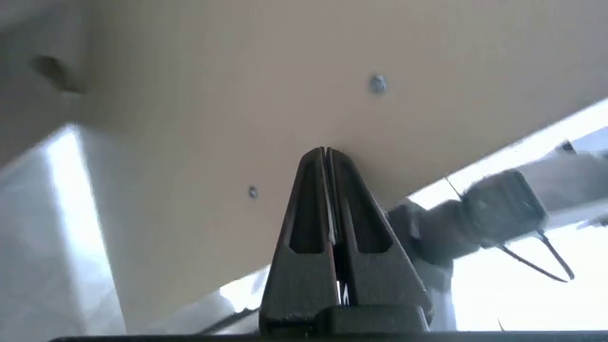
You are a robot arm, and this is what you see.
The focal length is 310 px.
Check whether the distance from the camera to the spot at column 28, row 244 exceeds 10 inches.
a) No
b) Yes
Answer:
b) Yes
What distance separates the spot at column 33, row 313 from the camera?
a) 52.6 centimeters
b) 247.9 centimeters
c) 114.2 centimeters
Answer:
a) 52.6 centimeters
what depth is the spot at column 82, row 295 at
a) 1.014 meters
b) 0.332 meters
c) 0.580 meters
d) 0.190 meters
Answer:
c) 0.580 meters
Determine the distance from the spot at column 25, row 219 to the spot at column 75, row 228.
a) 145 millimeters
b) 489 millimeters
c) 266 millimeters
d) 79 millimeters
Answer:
d) 79 millimeters
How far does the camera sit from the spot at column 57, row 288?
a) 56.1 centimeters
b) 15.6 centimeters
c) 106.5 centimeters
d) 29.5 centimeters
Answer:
a) 56.1 centimeters
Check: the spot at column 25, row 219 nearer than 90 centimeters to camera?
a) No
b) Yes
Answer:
b) Yes
